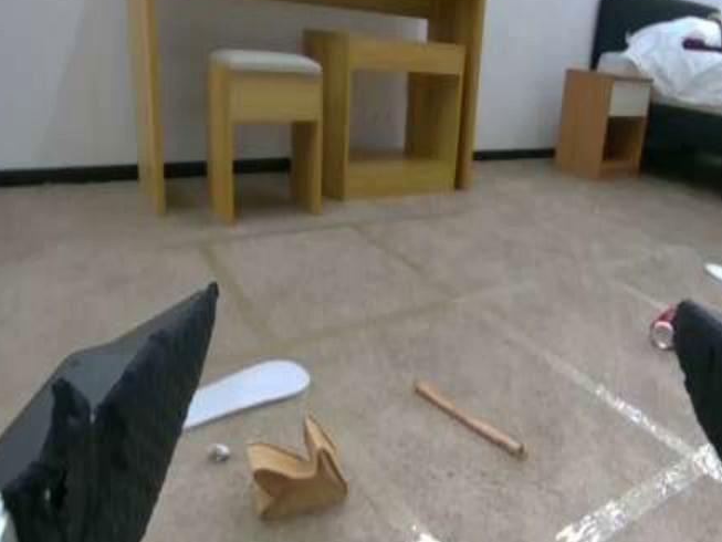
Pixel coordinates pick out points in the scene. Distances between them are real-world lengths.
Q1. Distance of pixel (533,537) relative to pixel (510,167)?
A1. 7.8 ft.

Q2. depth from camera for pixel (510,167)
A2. 9.6 ft.

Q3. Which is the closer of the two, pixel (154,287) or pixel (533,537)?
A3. Pixel (533,537).

